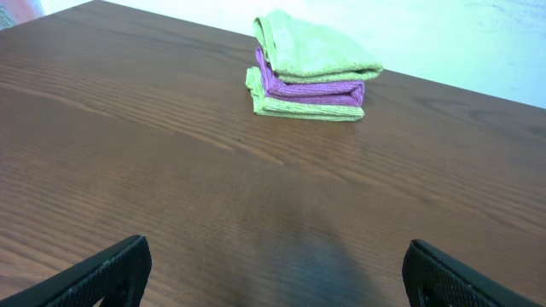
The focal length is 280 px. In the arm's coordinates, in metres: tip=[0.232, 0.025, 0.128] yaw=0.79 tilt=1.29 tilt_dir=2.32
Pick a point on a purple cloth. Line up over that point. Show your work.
Purple cloth: at (342, 93)
Where the gripper would land: below the picture
Error right in the picture ≈ 0.106 m
Error up in the picture ≈ 0.288 m
Picture right, in the arm's axes = (cos(yaw), sin(yaw)) = (cos(0.79), sin(0.79)) = (0.704, 0.710)
Picture up, in the arm's axes = (-sin(yaw), cos(yaw)) = (-0.710, 0.704)
Move = error right · picture right + error up · picture up = 0.106 · (0.704, 0.710) + 0.288 · (-0.710, 0.704) = (-0.130, 0.278) m
Goal = tip + move = (0.232, 0.025) + (-0.130, 0.278) = (0.102, 0.303) m
Length of the move = √((-0.130)² + 0.278²) = 0.307 m
Lined up before the move (within 0.02 m)? 0.307 ≥ 0.02, so no
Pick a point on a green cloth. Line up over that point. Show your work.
Green cloth: at (313, 55)
Where the gripper would land: below the picture
Error right in the picture ≈ 0.056 m
Error up in the picture ≈ 0.296 m
Picture right, in the arm's axes = (cos(yaw), sin(yaw)) = (cos(0.79), sin(0.79)) = (0.704, 0.710)
Picture up, in the arm's axes = (-sin(yaw), cos(yaw)) = (-0.710, 0.704)
Move = error right · picture right + error up · picture up = 0.056 · (0.704, 0.710) + 0.296 · (-0.710, 0.704) = (-0.171, 0.248) m
Goal = tip + move = (0.232, 0.025) + (-0.171, 0.248) = (0.061, 0.273) m
Length of the move = √((-0.171)² + 0.248²) = 0.301 m
Lined up before the move (within 0.02 m)? 0.301 ≥ 0.02, so no
